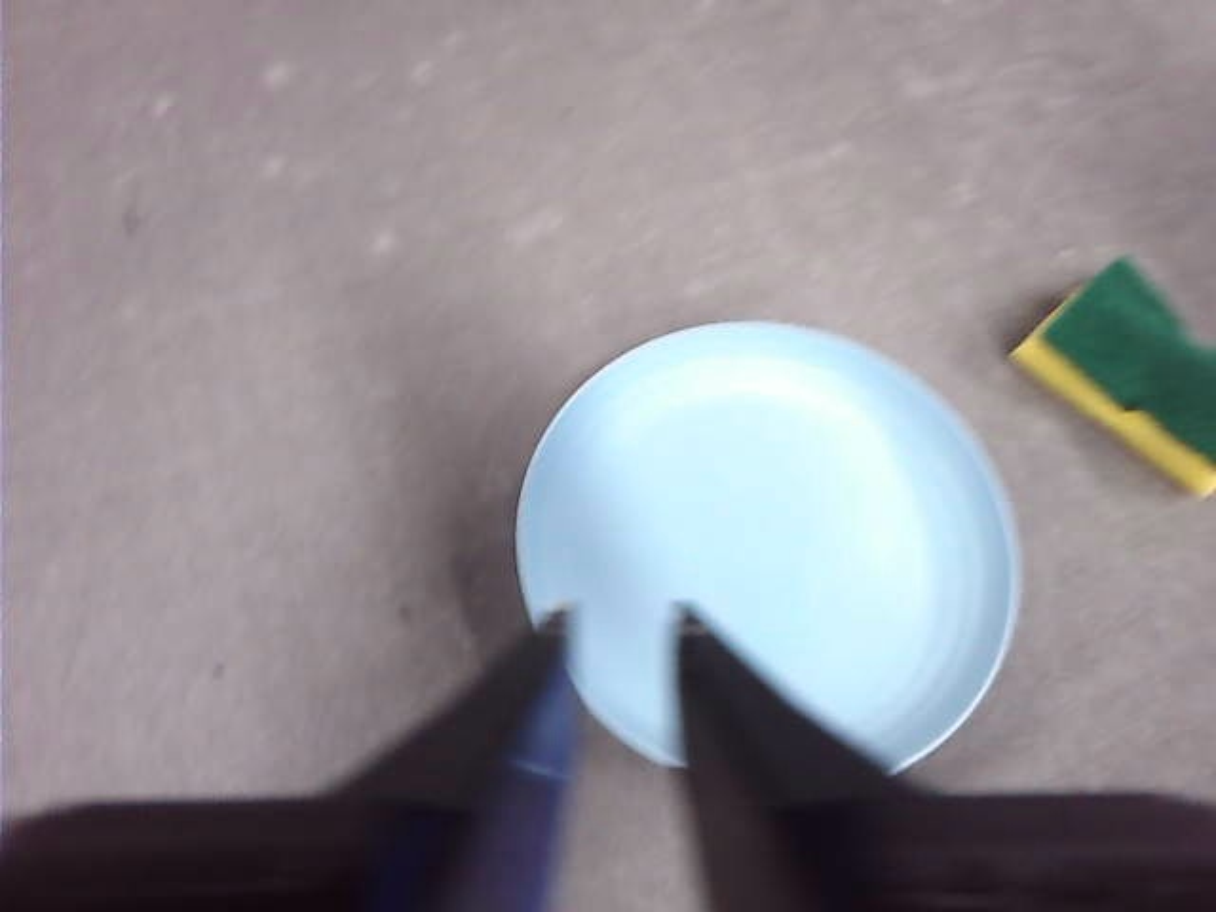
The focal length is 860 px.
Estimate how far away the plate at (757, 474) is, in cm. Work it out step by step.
Actual span ≈ 20.5 cm
Edge pixels: (516, 536), (1018, 553)
Span in the image = √((1018 - 516)² + (553 - 536)²) = 502 px
Distance from the camera = focal length × actual span / span in the image = 860 × 20.5 / 502 = 35.1 cm
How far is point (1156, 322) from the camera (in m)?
0.39
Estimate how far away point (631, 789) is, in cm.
32.8
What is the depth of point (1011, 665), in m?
0.35
